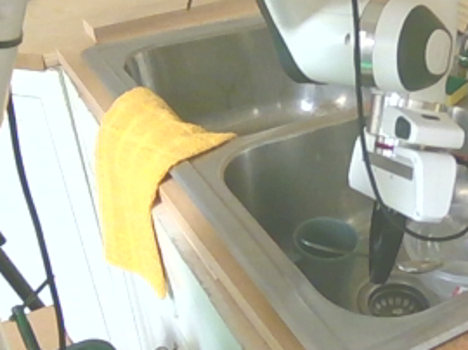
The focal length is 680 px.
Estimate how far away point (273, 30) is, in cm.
68.7
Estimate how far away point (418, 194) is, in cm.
71.3
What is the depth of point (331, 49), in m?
0.680
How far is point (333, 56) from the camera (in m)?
0.682
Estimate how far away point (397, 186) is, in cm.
76.3
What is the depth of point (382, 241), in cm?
80.7
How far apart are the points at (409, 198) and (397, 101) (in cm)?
10.9
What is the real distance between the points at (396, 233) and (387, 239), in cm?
1.3
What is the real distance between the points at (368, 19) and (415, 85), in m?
0.079
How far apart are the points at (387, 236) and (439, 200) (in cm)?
10.3
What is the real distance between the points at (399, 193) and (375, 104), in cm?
10.5
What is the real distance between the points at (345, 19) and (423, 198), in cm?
19.8
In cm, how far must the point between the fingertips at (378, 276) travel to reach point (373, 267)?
1.6
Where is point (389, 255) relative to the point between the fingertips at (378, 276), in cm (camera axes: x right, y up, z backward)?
1.1, 2.7, 1.9
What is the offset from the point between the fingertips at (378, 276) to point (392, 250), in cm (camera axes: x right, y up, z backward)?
1.5, 3.3, 2.0
